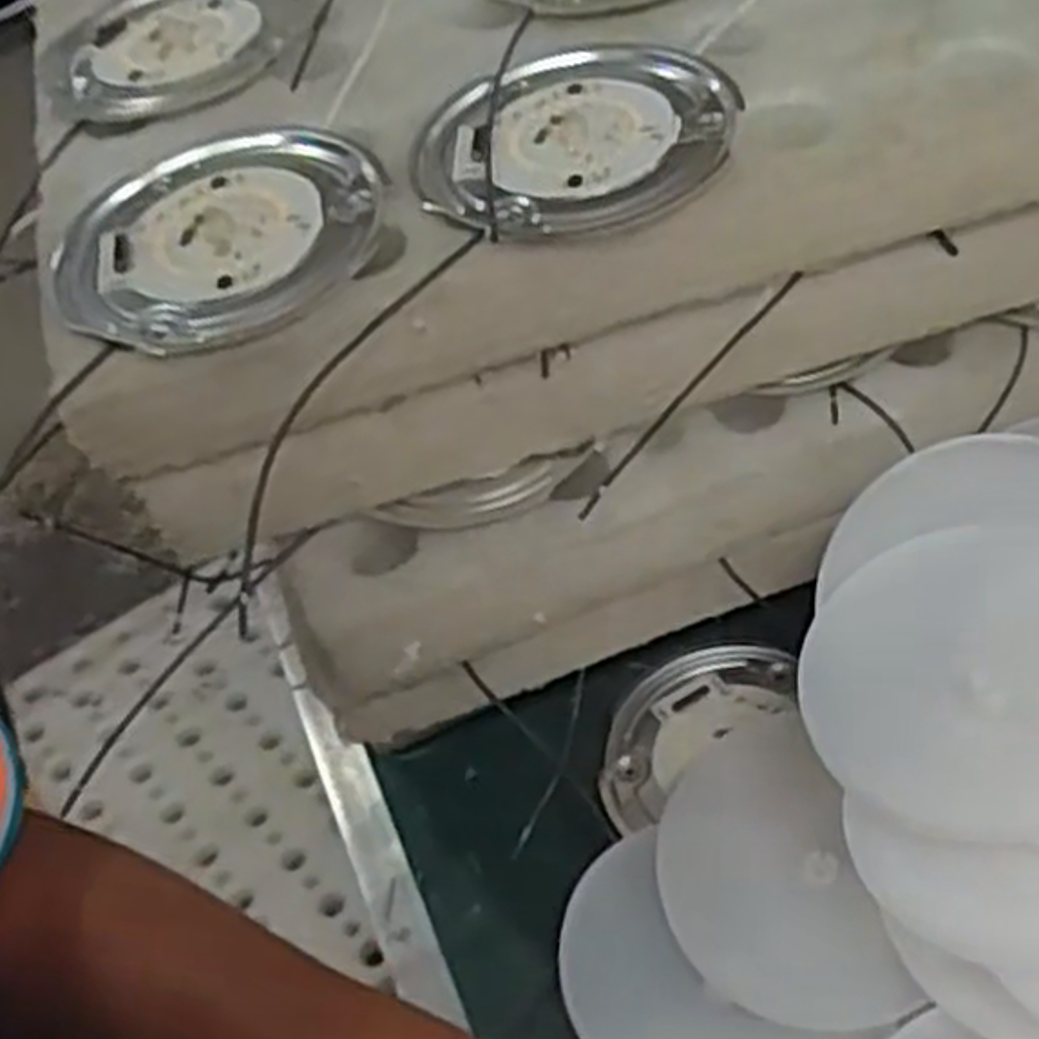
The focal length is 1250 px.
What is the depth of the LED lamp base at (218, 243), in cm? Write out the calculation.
Edge pixels: (64, 323), (379, 164)
Actual size ≈ 11.1 cm
Size in the image = sqrt((379 - 64)^2 + (323 - 164)^2) = 353 px
Distance = focal length * actual size / size in the image = 1250 * 11.1 / 353 = 39.3 cm
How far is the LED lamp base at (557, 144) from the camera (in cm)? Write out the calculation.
Edge pixels: (411, 169), (743, 108)
Actual size ≈ 10.8 cm
Size in the image = sqrt((743 - 411)^2 + (169 - 108)^2) = 338 px
Distance = focal length * actual size / size in the image = 1250 * 10.8 / 338 = 39.9 cm
